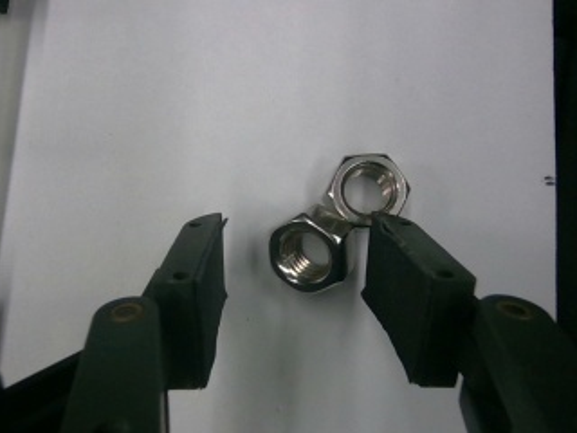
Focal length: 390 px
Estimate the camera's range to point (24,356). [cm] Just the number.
11.2

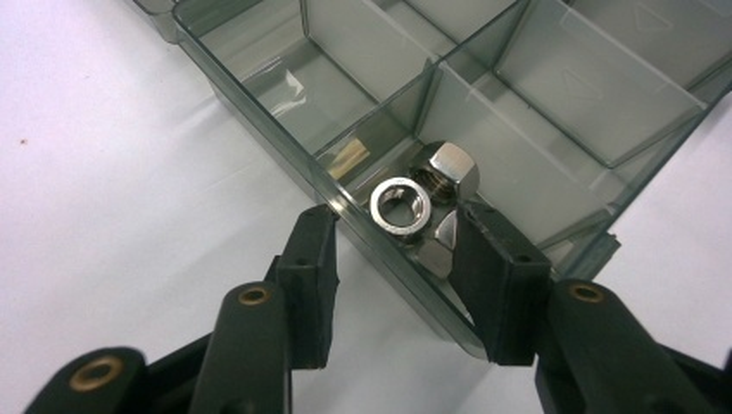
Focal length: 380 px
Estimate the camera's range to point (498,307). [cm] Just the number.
7.0

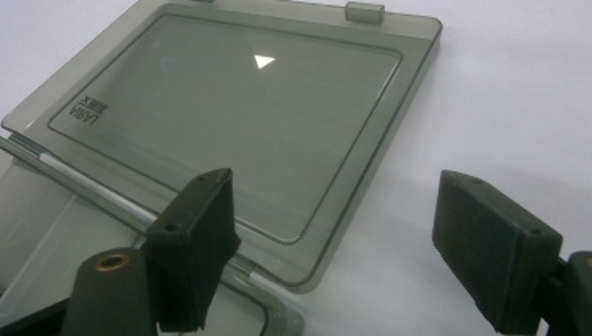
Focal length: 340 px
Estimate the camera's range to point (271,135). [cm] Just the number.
17.4

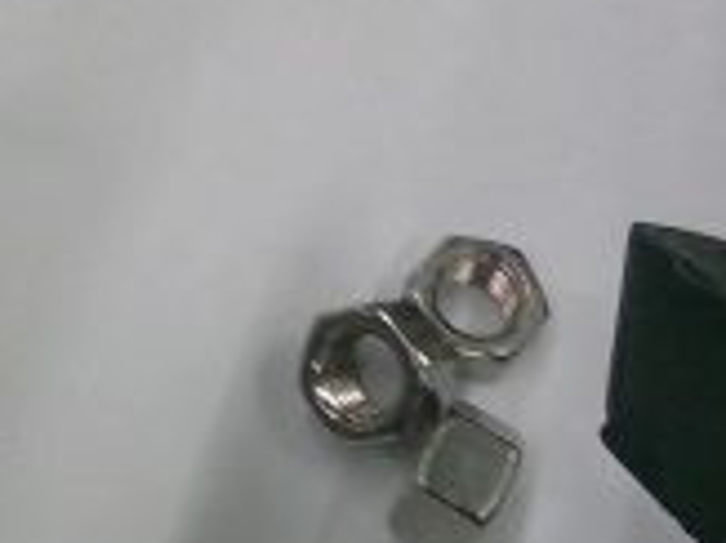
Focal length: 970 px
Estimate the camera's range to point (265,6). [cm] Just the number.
19.3

